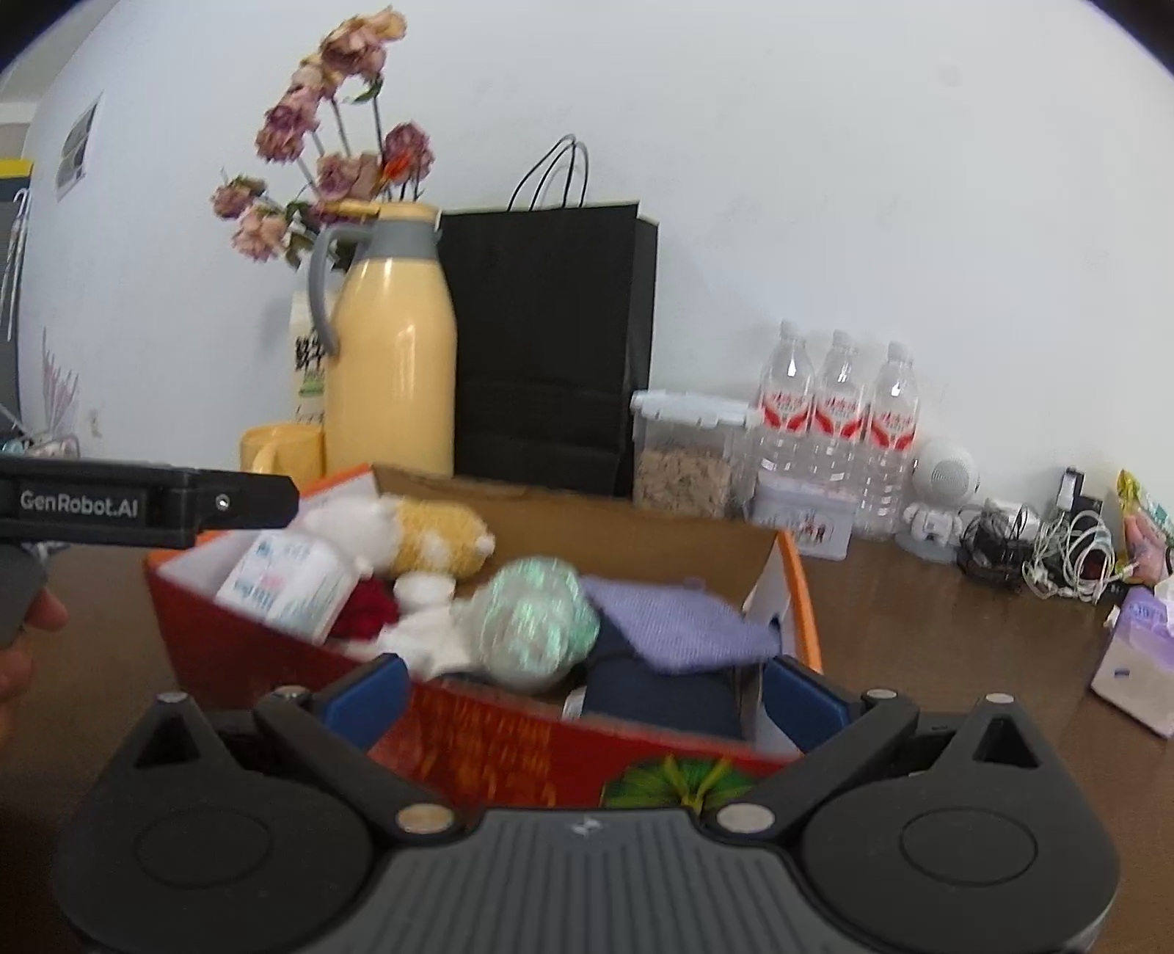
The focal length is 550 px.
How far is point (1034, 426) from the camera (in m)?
0.496
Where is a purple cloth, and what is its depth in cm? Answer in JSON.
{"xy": [676, 624], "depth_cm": 25.7}
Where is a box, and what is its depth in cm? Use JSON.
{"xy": [514, 742], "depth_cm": 17.3}
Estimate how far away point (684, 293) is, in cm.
59.5
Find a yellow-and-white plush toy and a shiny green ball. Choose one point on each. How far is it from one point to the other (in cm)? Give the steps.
Yellow-and-white plush toy: at (412, 533), depth ≈ 35.1 cm
Shiny green ball: at (540, 617), depth ≈ 24.4 cm
Difference in the image plane ≈ 10.2 cm
Depth difference = 35.1 - 24.4 = 10.7 cm
Distance = √(difference in the image plane² + depth difference²) = √(10.2² + 10.7²) = 14.8 cm
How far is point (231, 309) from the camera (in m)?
0.819
